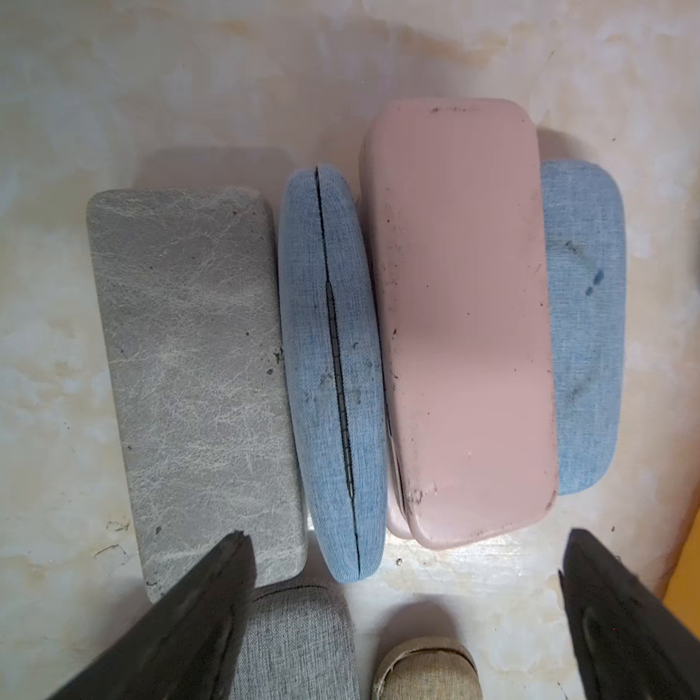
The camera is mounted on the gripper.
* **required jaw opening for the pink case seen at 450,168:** 66 mm
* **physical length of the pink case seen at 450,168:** 156 mm
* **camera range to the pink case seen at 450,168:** 139 mm
